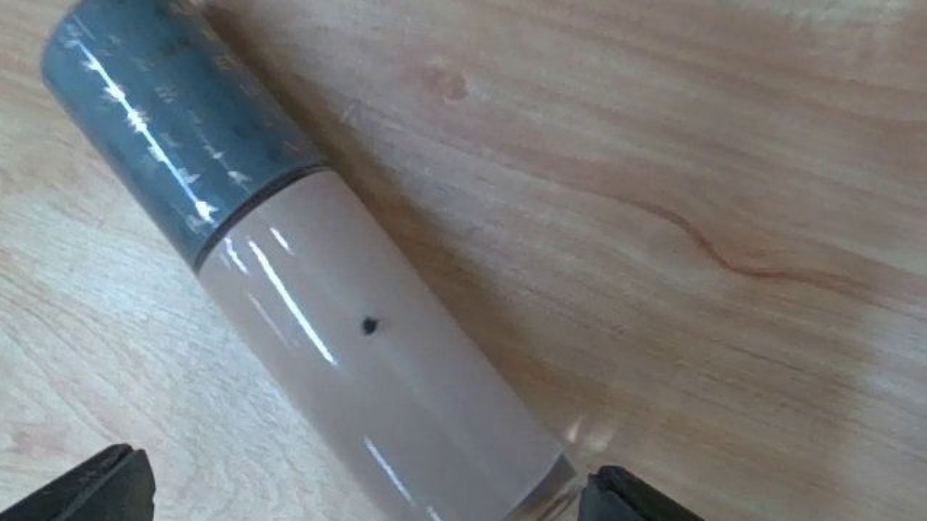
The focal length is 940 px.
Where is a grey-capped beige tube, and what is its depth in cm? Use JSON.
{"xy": [364, 350], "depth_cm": 15.3}
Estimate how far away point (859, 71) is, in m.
0.15
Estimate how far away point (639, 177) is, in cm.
16.0
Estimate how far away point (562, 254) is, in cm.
16.6
